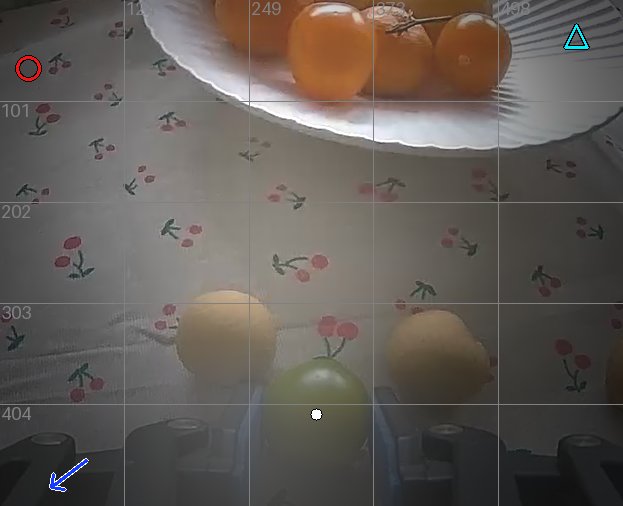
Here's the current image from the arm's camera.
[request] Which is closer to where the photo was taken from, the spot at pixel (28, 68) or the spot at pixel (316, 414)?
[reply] The spot at pixel (316, 414) is closer to the camera.
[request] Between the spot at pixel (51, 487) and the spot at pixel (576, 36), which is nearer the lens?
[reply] Looks like the spot at pixel (51, 487).
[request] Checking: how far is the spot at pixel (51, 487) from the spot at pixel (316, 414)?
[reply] Looks like 0.07 m.
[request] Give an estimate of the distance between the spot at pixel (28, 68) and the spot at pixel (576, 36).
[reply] They're about 0.25 m apart.
